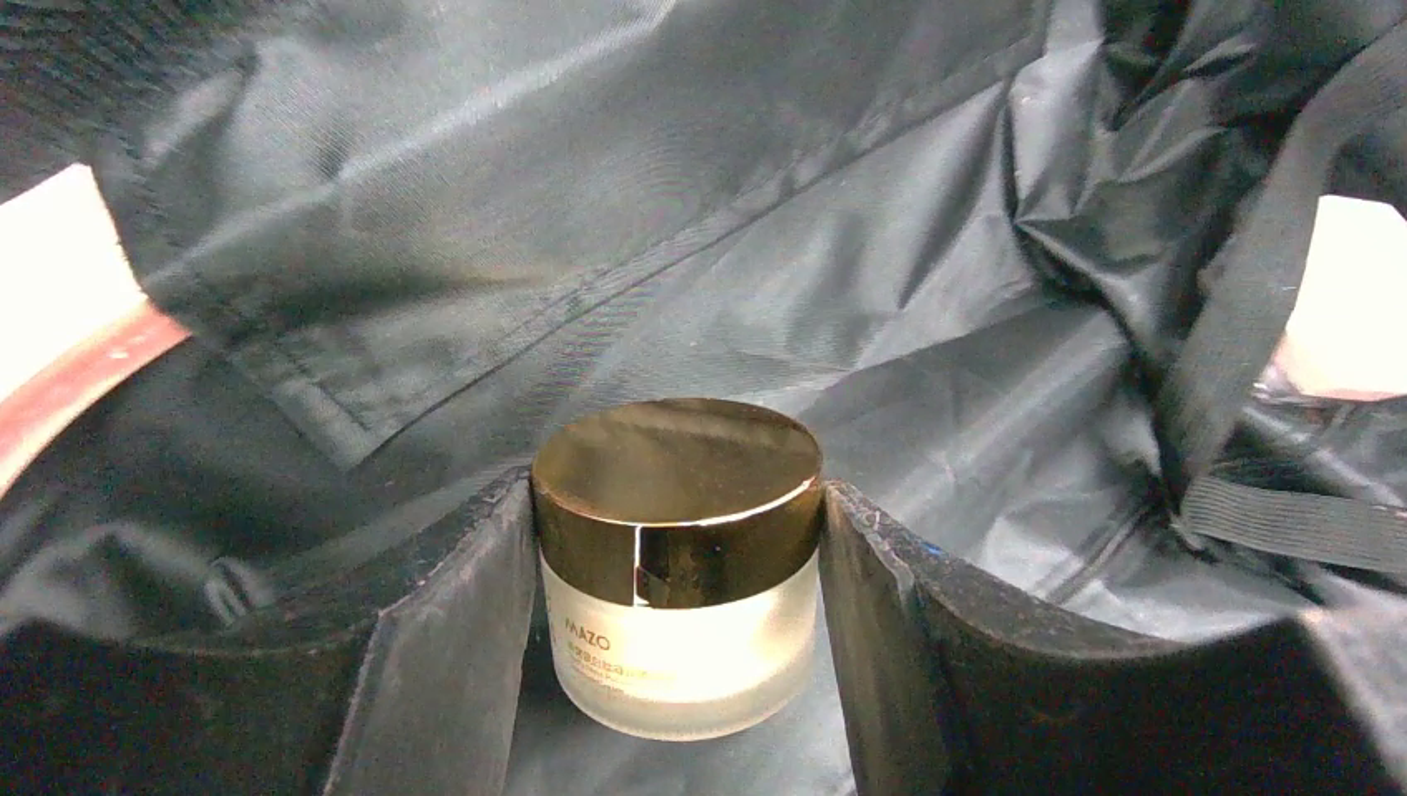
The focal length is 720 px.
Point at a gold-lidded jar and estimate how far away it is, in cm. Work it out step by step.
Location: (676, 480)
Opposite edges: (543, 568), (815, 568)
Span in pixels = 815 - 543 = 272 px
Physical span ≈ 4.8 cm
Distance from the camera = focal length · physical span / span in pixels = 720 · 4.8 / 272 = 12.7 cm
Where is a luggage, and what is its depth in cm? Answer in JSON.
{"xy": [921, 223], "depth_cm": 24.9}
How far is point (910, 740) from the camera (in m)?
0.079
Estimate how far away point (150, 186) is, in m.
0.118
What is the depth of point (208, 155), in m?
0.121
